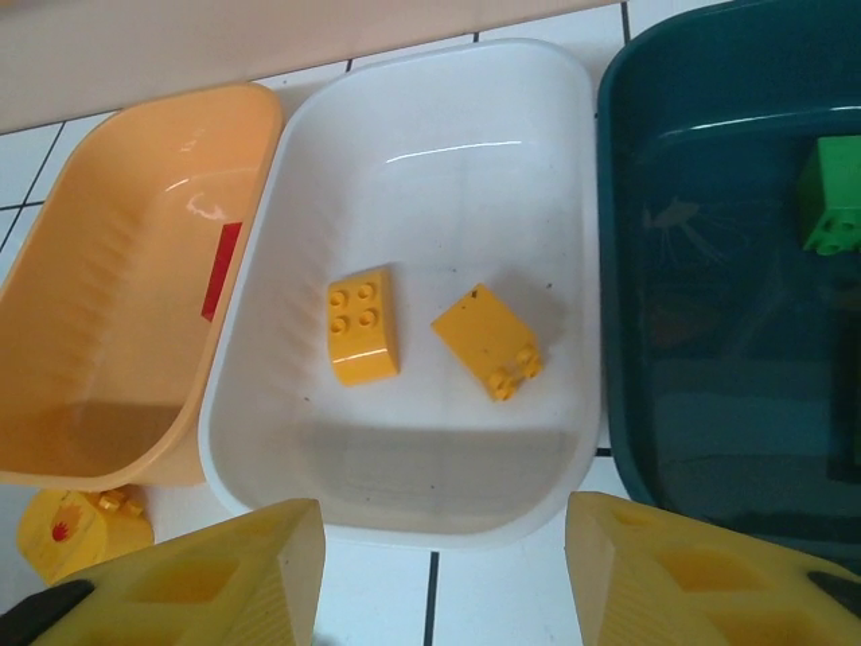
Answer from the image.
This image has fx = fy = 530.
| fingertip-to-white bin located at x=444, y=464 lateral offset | Right 0.4 cm. |
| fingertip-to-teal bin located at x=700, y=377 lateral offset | Right 11.6 cm. |
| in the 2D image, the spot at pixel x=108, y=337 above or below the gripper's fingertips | Above. |
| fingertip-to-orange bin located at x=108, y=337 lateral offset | Left 21.7 cm. |
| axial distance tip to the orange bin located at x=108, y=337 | 24.2 cm. |
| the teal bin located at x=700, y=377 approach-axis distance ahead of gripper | 13.0 cm. |
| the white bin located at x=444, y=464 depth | 25.0 cm. |
